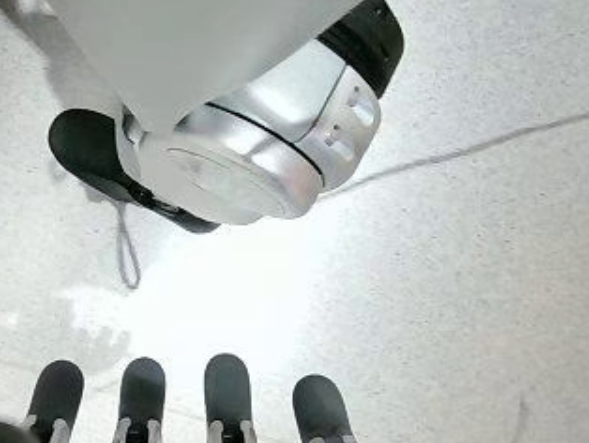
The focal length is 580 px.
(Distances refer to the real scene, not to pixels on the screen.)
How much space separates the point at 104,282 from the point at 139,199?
0.286 feet

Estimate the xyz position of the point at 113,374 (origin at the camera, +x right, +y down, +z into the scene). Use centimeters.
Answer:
(-17.3, 14.9, 54.0)

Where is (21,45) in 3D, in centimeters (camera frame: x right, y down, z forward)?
(-24.4, -15.9, 50.7)

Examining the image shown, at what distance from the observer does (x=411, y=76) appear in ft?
2.02

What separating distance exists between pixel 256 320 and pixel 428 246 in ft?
0.60

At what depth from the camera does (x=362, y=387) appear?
606mm

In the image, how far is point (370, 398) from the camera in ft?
2.00

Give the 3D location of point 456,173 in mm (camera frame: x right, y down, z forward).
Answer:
(151, -44, 635)

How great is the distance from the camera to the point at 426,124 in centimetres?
62.3

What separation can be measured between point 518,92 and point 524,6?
7.9cm

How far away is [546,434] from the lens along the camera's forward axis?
65.7cm

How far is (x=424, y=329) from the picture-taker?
62.3 cm

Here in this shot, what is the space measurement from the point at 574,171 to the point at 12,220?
54.8cm

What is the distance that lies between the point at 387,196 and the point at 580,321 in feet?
0.76

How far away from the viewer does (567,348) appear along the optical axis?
66.2 cm

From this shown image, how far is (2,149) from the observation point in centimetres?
50.3

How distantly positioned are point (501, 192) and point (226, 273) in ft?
0.92

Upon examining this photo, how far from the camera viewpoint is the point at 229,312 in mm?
570
